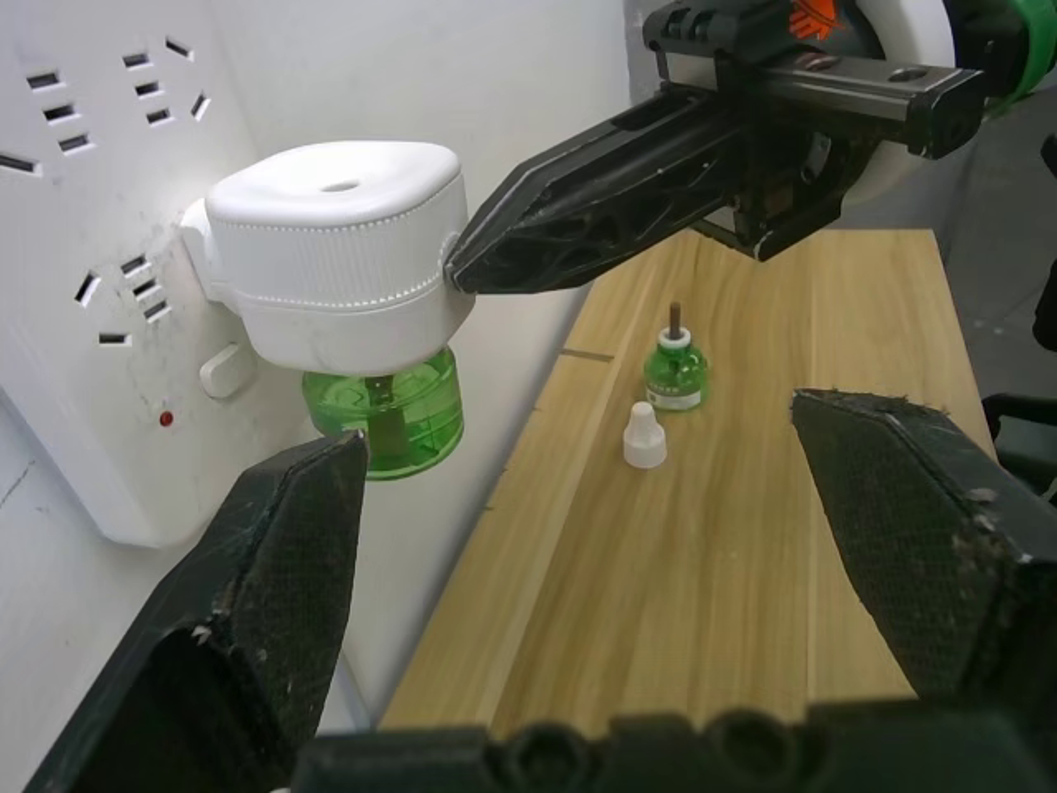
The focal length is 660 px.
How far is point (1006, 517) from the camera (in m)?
0.06
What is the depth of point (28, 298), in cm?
13.2
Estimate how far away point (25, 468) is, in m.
0.16
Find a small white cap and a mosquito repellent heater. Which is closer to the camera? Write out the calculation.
Small white cap: pixel (644, 436), depth ≈ 40.5 cm
Mosquito repellent heater: pixel (339, 223), depth ≈ 13.1 cm
Comparison: 13.1 < 40.5
Answer: mosquito repellent heater
